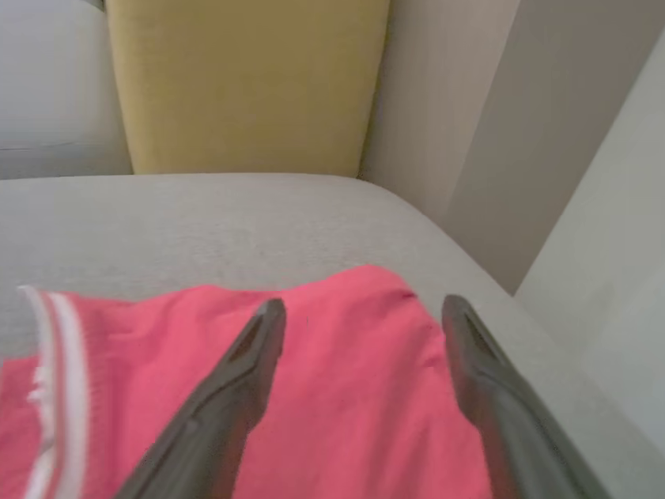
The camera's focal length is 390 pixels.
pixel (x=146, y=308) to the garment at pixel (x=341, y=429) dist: 12 cm
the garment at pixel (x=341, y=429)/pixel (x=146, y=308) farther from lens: pixel (x=146, y=308)
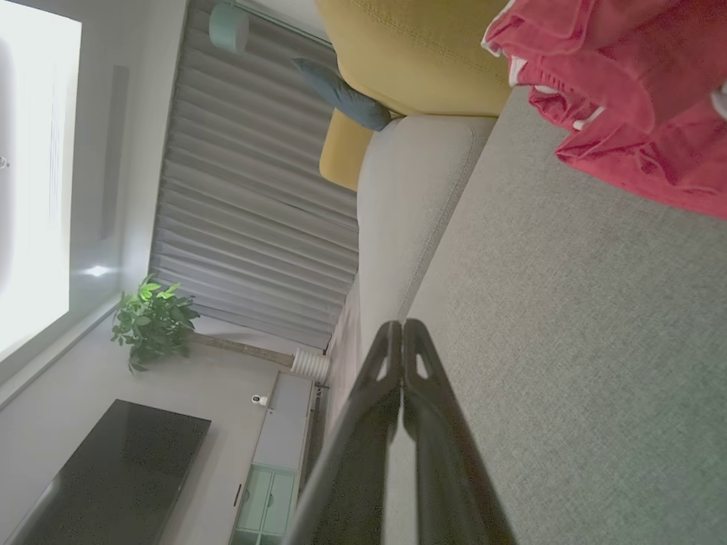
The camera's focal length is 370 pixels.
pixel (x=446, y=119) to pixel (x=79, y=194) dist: 340 cm
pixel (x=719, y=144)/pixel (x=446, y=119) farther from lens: pixel (x=446, y=119)
